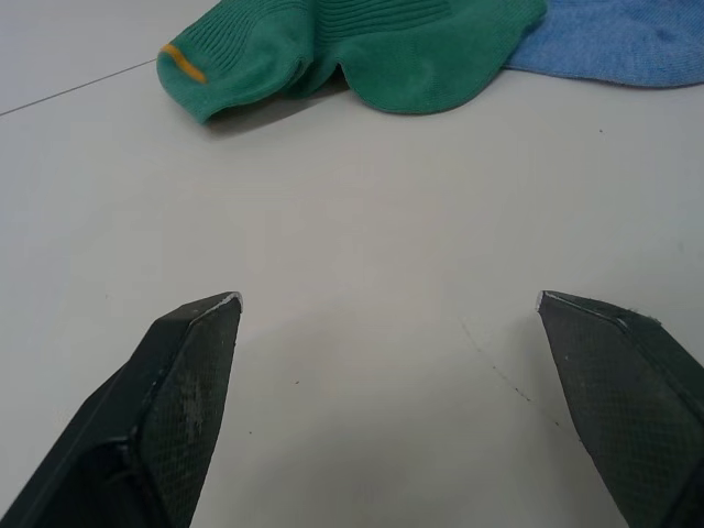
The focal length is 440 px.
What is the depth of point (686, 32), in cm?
15.8
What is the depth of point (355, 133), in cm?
17.0
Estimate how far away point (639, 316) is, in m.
0.072
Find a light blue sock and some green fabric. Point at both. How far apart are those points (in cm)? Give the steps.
Light blue sock: pixel (639, 43), depth ≈ 15.9 cm
Green fabric: pixel (411, 55), depth ≈ 18.3 cm
Offset across the image ≈ 8.2 cm
Depth offset = 18.3 - 15.9 = 2.4 cm
Straight-line distance = √(offset across the image² + depth offset²) = √(8.2² + 2.4²) = 8.5 cm
